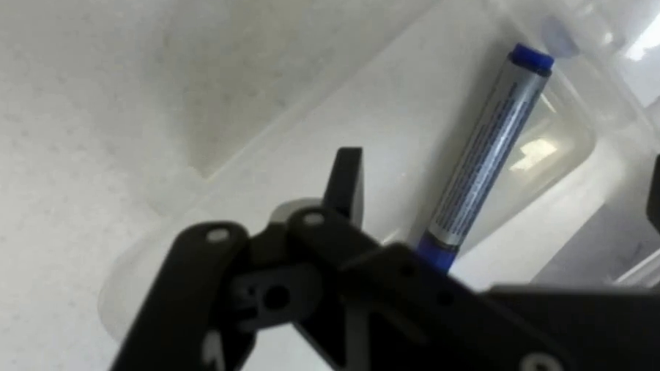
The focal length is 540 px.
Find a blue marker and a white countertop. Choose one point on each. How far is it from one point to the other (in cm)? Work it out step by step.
Blue marker: at (487, 148), depth ~ 22.6 cm
White countertop: at (48, 27), depth ~ 21.8 cm
Difference in the image plane ~ 18.6 cm
Depth difference = 22.6 - 21.8 = 0.8 cm
Distance = sqrt(difference in the image plane**2 + depth difference**2) = sqrt(18.6**2 + 0.8**2) = 18.6 cm
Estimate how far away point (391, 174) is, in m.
0.243
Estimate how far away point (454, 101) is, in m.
0.234
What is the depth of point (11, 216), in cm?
24.1
